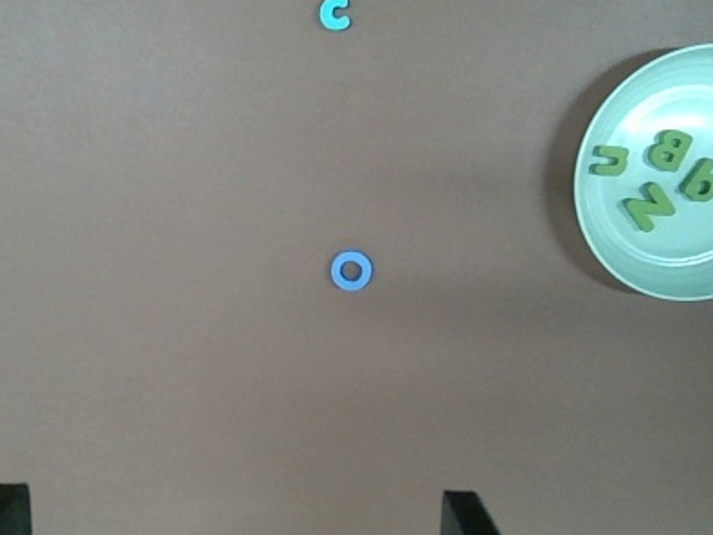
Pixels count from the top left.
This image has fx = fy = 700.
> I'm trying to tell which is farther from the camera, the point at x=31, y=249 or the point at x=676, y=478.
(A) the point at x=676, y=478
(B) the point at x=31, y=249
A
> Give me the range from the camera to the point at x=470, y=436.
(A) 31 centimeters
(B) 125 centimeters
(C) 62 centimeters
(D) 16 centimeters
C
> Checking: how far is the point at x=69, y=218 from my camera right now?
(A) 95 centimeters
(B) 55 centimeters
B
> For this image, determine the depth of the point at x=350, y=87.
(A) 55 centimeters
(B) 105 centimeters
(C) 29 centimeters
A
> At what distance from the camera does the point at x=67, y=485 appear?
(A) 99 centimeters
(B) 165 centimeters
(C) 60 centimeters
C
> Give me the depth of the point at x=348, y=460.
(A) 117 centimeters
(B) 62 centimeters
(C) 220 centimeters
B
